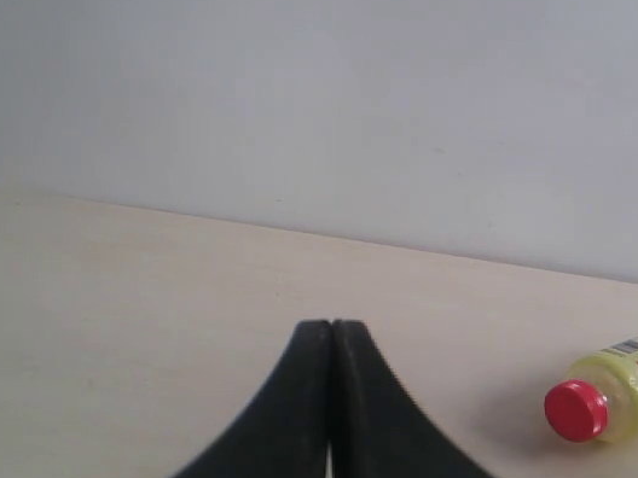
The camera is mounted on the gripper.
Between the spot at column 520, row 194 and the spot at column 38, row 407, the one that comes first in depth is the spot at column 38, row 407.
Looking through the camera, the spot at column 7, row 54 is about 62.9 centimeters away.
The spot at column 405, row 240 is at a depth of 70.8 centimeters.
